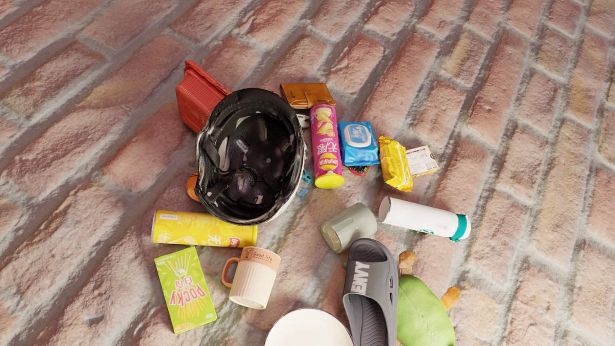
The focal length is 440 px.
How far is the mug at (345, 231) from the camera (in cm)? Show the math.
Opposite edges: (325, 241), (375, 216)
Actual size parallel to the image plane ≈ 12.8 cm
Size in the image = √((375 − 325)² + (241 − 216)²) = 56 px
Distance = focal length × actual size ÷ size in the image = 440 × 12.8 ÷ 56 = 100.6 cm
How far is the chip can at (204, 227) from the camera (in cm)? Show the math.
Opposite edges: (152, 226), (257, 233)
Actual size parallel to the image plane ≈ 22.3 cm
Size in the image = √((257 − 152)² + (233 − 226)²) = 105 px
Distance = focal length × actual size ÷ size in the image = 440 × 22.3 ÷ 105 = 93.4 cm
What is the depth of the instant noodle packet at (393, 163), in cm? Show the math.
Opposite edges: (389, 137), (398, 190)
Actual size parallel to the image plane ≈ 13.5 cm
Size in the image = √((398 − 389)² + (190 − 137)²) = 54 px
Distance = focal length × actual size ÷ size in the image = 440 × 13.5 ÷ 54 = 110.0 cm
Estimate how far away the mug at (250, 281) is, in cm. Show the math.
Opposite edges: (257, 247), (239, 304)
Actual size parallel to the image plane ≈ 12.6 cm
Size in the image = √((257 − 239)² + (304 − 247)²) = 60 px
Distance = focal length × actual size ÷ size in the image = 440 × 12.6 ÷ 60 = 92.4 cm
